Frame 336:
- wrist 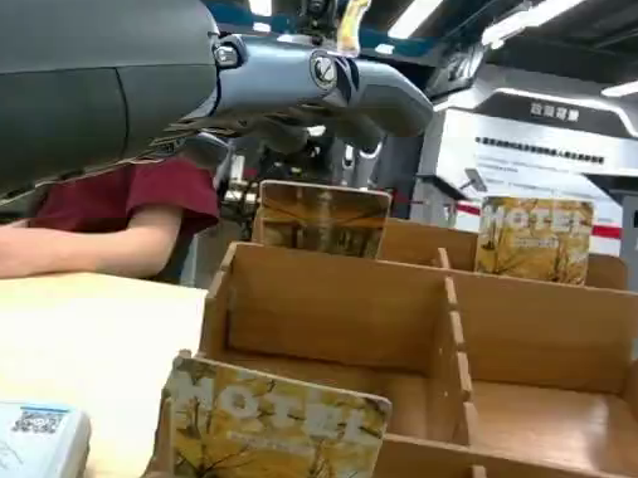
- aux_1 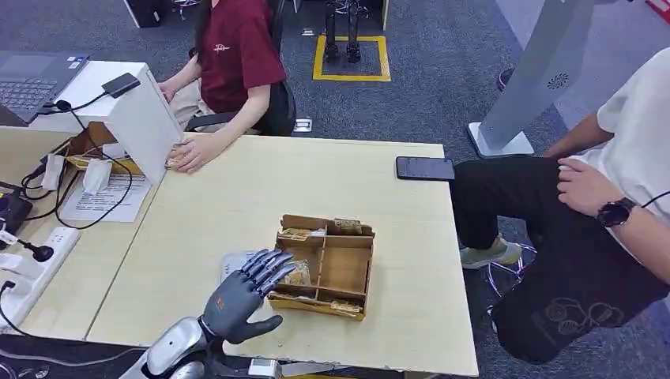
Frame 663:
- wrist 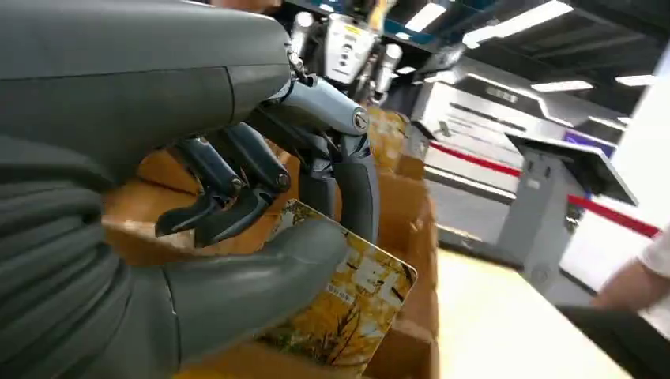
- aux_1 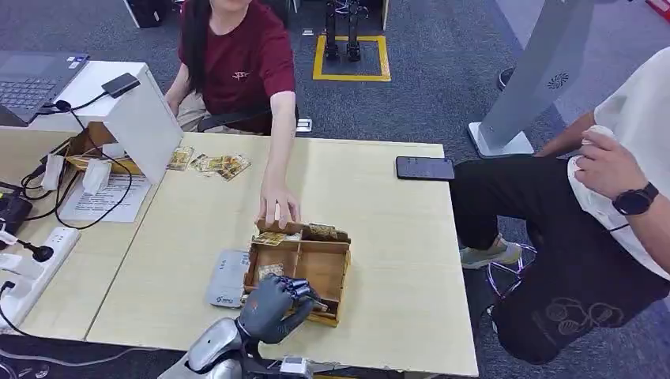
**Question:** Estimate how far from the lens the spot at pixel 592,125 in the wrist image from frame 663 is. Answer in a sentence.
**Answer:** The distance between the camera and the spot at pixel 592,125 in the wrist image from frame 663 comes out to 5452 mm.

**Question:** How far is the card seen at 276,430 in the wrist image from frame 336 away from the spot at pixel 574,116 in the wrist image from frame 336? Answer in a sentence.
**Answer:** Measured point to point, the card seen at 276,430 in the wrist image from frame 336 and the spot at pixel 574,116 in the wrist image from frame 336 are 6422 mm apart.

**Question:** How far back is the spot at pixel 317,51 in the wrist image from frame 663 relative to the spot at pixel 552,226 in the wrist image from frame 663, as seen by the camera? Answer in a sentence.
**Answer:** The range offset of the spot at pixel 317,51 in the wrist image from frame 663 beyond the spot at pixel 552,226 in the wrist image from frame 663 is 694 mm.

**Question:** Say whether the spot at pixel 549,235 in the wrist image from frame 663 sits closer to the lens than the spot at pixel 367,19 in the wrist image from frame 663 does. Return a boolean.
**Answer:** true

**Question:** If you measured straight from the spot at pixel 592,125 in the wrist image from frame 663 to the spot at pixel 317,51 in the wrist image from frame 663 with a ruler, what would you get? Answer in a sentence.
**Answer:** A string stretched from the spot at pixel 592,125 in the wrist image from frame 663 to the spot at pixel 317,51 in the wrist image from frame 663 would measure 5507 mm.

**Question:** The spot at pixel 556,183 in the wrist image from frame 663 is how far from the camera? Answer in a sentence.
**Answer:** From the lens, the spot at pixel 556,183 in the wrist image from frame 663 is about 1222 mm away.

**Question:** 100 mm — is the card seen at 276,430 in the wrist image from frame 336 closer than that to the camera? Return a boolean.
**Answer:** false

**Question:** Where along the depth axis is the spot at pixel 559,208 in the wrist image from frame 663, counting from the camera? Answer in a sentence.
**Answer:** Looking through the camera, the spot at pixel 559,208 in the wrist image from frame 663 is about 1252 mm away.

